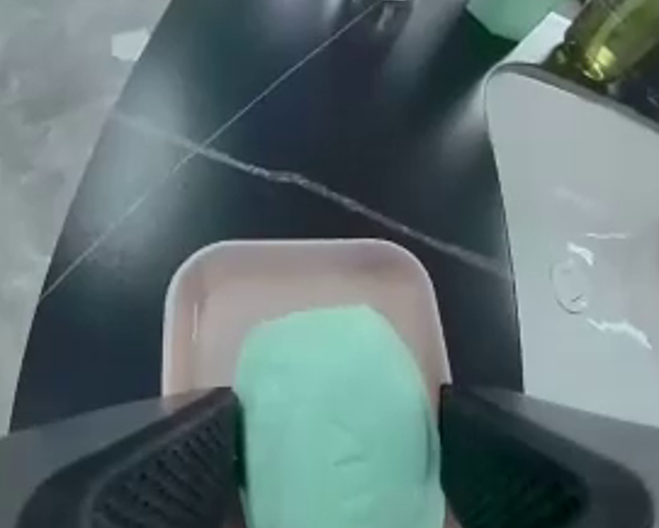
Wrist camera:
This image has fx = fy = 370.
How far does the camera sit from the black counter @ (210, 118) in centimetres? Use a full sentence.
The estimated depth of the black counter @ (210, 118) from the camera is 14.7 centimetres.
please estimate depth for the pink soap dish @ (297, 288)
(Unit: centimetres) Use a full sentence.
From the viewpoint of this photo, the pink soap dish @ (297, 288) is 14.2 centimetres away.
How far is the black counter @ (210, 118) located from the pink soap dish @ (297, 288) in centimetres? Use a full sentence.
The black counter @ (210, 118) and the pink soap dish @ (297, 288) are 8.2 centimetres apart.
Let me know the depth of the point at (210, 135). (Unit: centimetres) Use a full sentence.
The scene depth at the point at (210, 135) is 14.5 centimetres.
